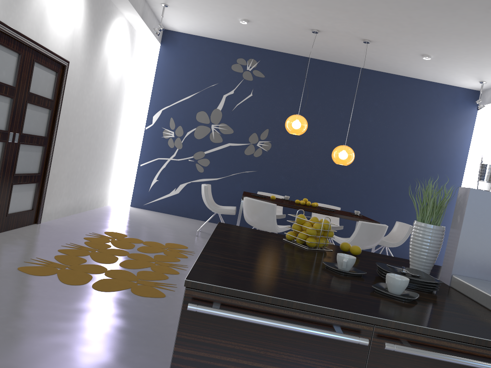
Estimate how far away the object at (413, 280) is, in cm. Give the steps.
Endpoints: (380, 276), (440, 281)
Physical size ≈ 25.0 cm
Size in pixels = √((440 - 380)² + (281 - 276)²) = 60 px
Focal length ≈ 430 px
Distance = focal length · physical size / size in pixels = 430 · 25.0 / 60 = 179.2 cm
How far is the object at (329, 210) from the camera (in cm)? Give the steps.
Endpoints: (319, 208), (337, 210)
Physical size ≈ 27.9 cm
Size in pixels = √((337 - 319)² + (210 - 208)²) = 18 px
Distance = focal length · physical size / size in pixels = 430 · 27.9 / 18 = 666.5 cm
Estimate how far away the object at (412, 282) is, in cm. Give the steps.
Endpoints: (378, 274), (440, 284)
Physical size ≈ 25.9 cm
Size in pixels = √((440 - 378)² + (284 - 274)²) = 63 px
Distance = focal length · physical size / size in pixels = 430 · 25.9 / 63 = 176.8 cm
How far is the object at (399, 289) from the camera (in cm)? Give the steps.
Endpoints: (376, 283), (417, 298)
Physical size ≈ 15.6 cm
Size in pixels = √((417 - 376)² + (298 - 283)²) = 44 px
Distance = focal length · physical size / size in pixels = 430 · 15.6 / 44 = 152.5 cm
